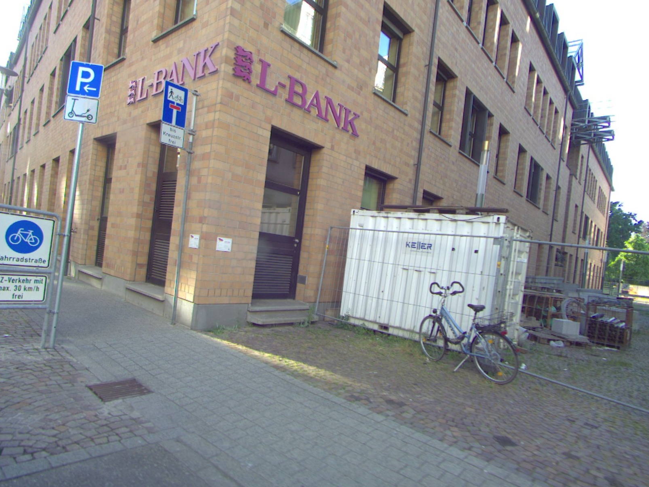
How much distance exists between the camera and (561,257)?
28769mm

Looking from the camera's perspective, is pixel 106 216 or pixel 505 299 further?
pixel 106 216

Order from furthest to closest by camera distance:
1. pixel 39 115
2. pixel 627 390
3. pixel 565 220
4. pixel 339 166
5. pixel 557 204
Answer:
pixel 565 220 > pixel 557 204 > pixel 39 115 > pixel 339 166 > pixel 627 390

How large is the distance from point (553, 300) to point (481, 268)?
6240 millimetres

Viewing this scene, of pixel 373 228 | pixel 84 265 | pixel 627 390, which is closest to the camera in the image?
pixel 627 390

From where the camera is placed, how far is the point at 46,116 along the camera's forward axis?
1663 centimetres

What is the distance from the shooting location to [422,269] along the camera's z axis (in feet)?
24.1

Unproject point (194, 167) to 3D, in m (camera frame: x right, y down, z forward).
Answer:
(-2.23, -1.25, 6.77)

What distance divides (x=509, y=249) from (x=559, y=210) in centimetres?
2375

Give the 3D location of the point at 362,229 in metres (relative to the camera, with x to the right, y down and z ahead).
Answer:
(0.79, -0.26, 8.29)

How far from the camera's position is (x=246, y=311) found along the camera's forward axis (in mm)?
7086

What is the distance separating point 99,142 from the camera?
10.1 metres

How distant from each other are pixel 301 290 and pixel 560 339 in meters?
6.24

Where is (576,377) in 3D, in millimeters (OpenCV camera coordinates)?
(3930, 2017, 6401)

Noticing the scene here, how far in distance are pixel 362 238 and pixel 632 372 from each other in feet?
17.8

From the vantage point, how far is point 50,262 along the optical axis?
15.5 ft

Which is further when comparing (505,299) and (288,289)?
(288,289)

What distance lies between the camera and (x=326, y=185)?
849 cm

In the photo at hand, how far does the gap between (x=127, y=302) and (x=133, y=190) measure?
88.4 inches

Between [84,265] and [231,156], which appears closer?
[231,156]

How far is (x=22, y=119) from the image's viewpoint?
23.9m

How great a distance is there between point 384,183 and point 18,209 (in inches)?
844

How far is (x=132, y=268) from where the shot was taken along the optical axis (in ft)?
26.5
